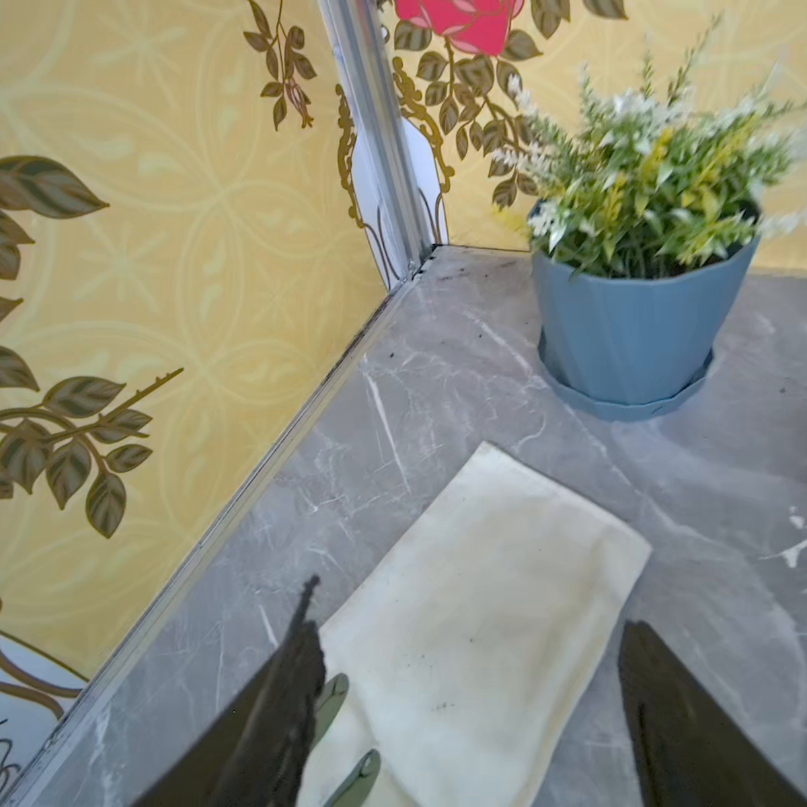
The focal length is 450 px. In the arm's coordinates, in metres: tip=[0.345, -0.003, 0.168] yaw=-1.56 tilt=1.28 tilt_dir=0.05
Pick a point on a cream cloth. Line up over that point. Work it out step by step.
Cream cloth: pixel (467, 637)
Spot straight below the gripper: (517, 779)
Offset right in the picture ≈ -0.021 m
Offset up in the picture ≈ 0.057 m
Picture right, in the arm's axes = (cos(yaw), sin(yaw)) = (cos(-1.56), sin(-1.56)) = (0.011, -1.000)
Picture up, in the arm's axes = (-sin(yaw), cos(yaw)) = (1.000, 0.011)
Move = offset right × picture right + offset up × picture up = -0.021 × (0.011, -1.000) + 0.057 × (1.000, 0.011) = (0.057, 0.022) m
Target = tip + move = (0.345, -0.003) + (0.057, 0.022) = (0.402, 0.019) m
Length of the move = √(0.057² + 0.022²) = 0.061 m
Lined up already (within 0.02 m)? 0.061 ≥ 0.02, so no
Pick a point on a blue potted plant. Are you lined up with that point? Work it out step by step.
Blue potted plant: pixel (646, 222)
Spot straight below the gripper: (517, 779)
Offset right in the picture ≈ 0.093 m
Offset up in the picture ≈ 0.191 m
Picture right, in the arm's axes = (cos(yaw), sin(yaw)) = (cos(-1.56), sin(-1.56)) = (0.011, -1.000)
Picture up, in the arm's axes = (-sin(yaw), cos(yaw)) = (1.000, 0.011)
Move = offset right × picture right + offset up × picture up = 0.093 × (0.011, -1.000) + 0.191 × (1.000, 0.011) = (0.192, -0.091) m
Target = tip + move = (0.345, -0.003) + (0.192, -0.091) = (0.537, -0.094) m
Length of the move = √(0.192² + (-0.091)²) = 0.212 m
Lined up (within 0.02 m)? 0.212 ≥ 0.02, so no
